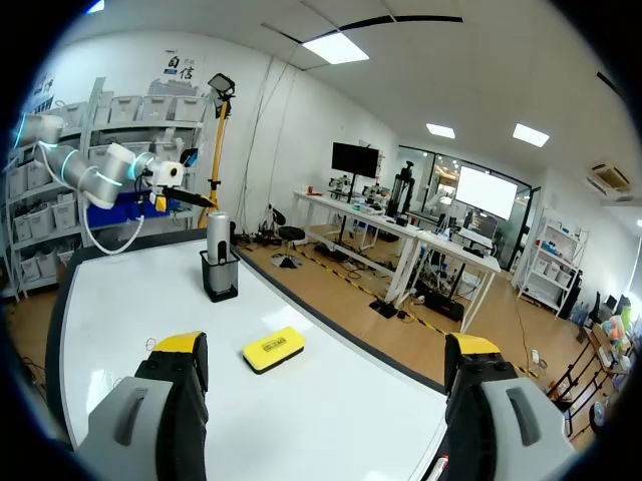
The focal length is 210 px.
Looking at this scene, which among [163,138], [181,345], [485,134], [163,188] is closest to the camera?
[181,345]

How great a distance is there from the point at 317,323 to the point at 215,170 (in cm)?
176.9

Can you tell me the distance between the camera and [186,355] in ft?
0.202

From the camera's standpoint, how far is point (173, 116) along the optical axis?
1.188m

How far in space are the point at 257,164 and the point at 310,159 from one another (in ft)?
3.279

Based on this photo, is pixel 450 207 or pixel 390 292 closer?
pixel 390 292

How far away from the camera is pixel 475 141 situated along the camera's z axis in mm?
3292

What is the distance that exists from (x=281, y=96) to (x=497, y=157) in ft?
15.914

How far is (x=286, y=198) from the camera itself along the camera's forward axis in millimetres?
3144

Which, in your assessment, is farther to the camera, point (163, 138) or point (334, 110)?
point (334, 110)

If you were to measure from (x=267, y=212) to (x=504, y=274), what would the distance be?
16.921 ft

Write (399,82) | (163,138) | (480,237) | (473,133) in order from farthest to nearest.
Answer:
(473,133), (399,82), (480,237), (163,138)

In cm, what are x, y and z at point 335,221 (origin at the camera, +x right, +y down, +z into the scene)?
(18.5, -47.7, 428.9)

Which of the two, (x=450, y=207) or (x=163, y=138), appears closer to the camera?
(x=163, y=138)

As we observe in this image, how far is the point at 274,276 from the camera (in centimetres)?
206.6

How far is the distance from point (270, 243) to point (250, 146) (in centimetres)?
130.6

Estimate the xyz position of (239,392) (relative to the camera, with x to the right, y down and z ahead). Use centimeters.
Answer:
(-13.1, 22.1, 24.1)

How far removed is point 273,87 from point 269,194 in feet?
5.060

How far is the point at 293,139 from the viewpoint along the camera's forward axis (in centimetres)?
279.7

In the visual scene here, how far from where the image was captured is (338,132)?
3427mm

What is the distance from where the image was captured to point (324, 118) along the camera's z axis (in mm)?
3055

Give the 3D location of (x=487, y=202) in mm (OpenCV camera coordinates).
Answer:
(1508, -399, 1539)

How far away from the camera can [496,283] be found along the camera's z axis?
2963mm
